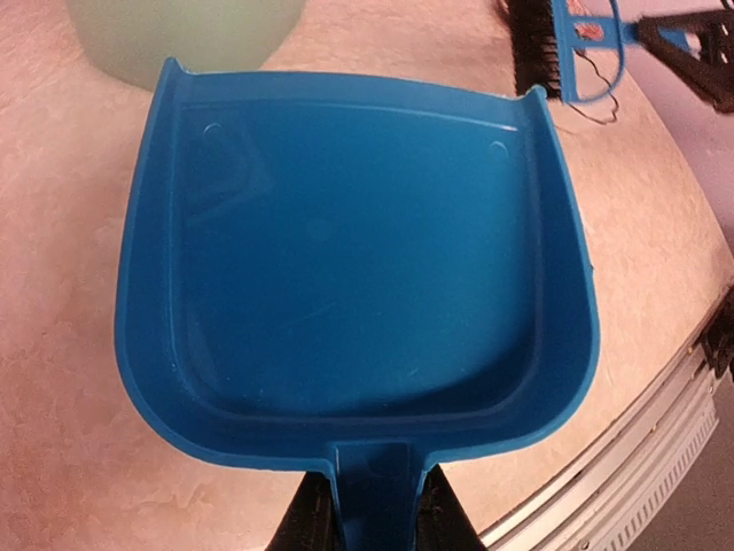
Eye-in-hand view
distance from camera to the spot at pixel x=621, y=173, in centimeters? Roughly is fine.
43 cm

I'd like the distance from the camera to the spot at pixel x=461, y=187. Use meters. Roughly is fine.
0.12 m

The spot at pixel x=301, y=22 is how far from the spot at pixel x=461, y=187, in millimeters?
353 mm

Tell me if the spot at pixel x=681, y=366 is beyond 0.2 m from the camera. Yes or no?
yes

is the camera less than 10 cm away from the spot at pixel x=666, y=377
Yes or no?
no

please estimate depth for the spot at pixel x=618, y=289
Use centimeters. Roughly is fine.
36 cm

